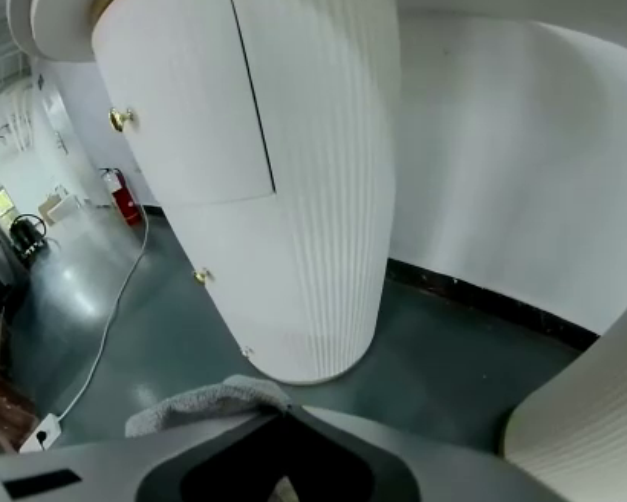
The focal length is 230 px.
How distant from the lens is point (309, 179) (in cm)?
22.9

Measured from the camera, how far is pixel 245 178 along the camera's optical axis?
0.214 m

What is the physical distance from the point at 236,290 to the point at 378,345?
1.472 feet

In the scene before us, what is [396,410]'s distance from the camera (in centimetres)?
44.6

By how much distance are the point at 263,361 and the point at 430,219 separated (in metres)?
0.560

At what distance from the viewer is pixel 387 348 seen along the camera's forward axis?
58.3 centimetres

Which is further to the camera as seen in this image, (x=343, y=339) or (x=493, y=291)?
(x=493, y=291)

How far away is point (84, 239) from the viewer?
1.504m

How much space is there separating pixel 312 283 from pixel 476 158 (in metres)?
0.482

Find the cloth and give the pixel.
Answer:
(202, 404)

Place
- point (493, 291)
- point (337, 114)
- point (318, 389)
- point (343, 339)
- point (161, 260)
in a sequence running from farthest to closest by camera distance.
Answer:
point (161, 260), point (493, 291), point (318, 389), point (343, 339), point (337, 114)

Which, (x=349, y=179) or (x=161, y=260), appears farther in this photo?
(x=161, y=260)

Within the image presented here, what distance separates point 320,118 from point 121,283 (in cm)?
124.2

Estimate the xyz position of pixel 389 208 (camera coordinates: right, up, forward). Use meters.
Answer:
(0.113, 0.064, 0.346)

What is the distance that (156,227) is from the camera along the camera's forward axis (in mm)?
1367

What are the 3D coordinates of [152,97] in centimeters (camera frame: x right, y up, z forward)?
(-13.9, 14.7, 16.6)

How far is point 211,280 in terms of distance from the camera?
32.1cm

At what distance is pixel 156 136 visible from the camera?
192 millimetres
